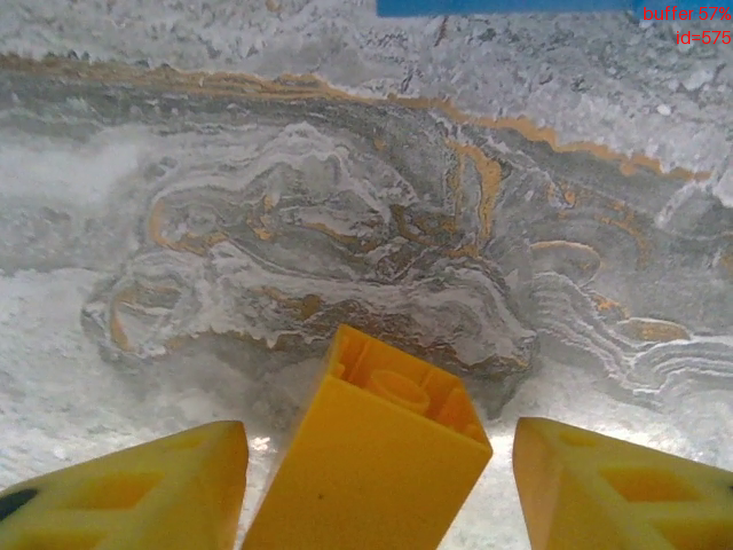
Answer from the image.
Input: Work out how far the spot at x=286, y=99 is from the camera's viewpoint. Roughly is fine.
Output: 10 centimeters
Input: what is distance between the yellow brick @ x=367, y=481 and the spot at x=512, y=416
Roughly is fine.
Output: 5 centimeters
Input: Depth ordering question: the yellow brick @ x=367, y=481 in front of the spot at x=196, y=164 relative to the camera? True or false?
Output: true
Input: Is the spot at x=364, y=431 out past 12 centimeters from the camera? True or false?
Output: false
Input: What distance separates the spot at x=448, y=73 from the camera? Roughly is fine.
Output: 9 centimeters
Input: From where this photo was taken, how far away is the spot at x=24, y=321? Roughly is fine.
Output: 11 centimeters
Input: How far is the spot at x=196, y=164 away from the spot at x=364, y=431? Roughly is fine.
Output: 7 centimeters
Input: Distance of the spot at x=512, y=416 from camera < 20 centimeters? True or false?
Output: true
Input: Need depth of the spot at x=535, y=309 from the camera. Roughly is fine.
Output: 10 centimeters
